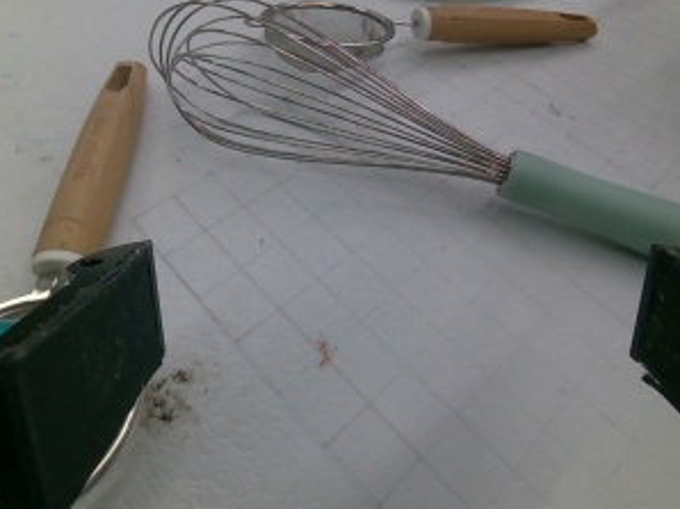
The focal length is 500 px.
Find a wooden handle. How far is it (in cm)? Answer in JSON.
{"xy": [448, 23], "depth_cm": 26.9}
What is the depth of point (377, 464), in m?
0.160
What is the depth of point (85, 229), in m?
0.180
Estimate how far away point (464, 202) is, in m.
0.227
